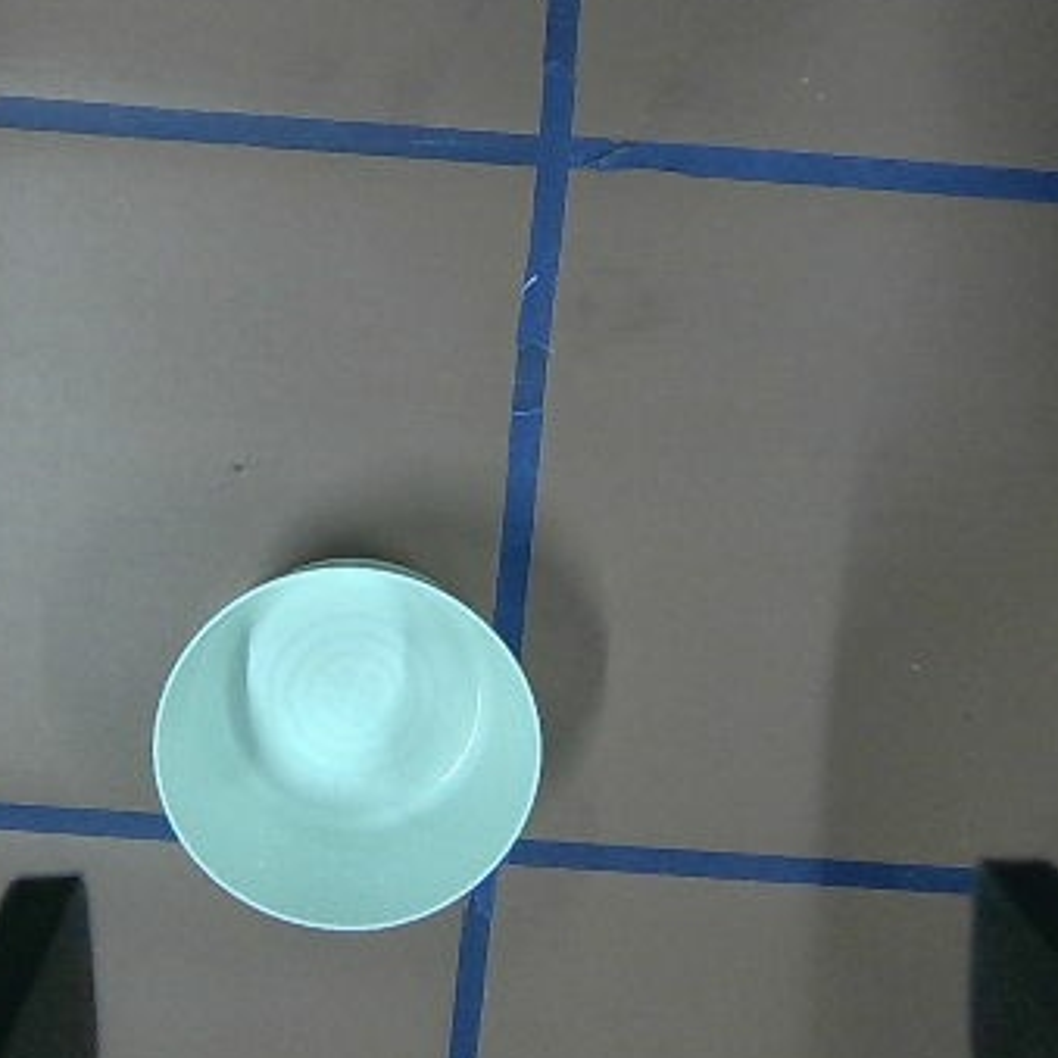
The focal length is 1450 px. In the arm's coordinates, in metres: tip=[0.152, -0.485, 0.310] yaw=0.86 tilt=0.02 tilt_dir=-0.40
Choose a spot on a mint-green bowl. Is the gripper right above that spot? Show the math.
Mint-green bowl: pixel (351, 722)
Going straight down, the gripper lands at: (453, 443)
Gap right in the image ≈ -0.037 m
Gap up in the image ≈ -0.095 m
Image right, in the arm's axes = (cos(yaw), sin(yaw)) = (cos(0.86), sin(0.86)) = (0.652, 0.758)
Image up, in the arm's axes = (-sin(yaw), cos(yaw)) = (-0.758, 0.652)
Move = gap right · image right + gap up · image up = -0.037 · (0.652, 0.758) + (-0.095) · (-0.758, 0.652) = (0.048, -0.090) m
Goal = tip + move = (0.152, -0.485) + (0.048, -0.090) = (0.200, -0.575) m
Distance to move = √(0.048² + (-0.090)²) = 0.102 m
Lined up (within 0.02 m)? 0.102 ≥ 0.02, so no
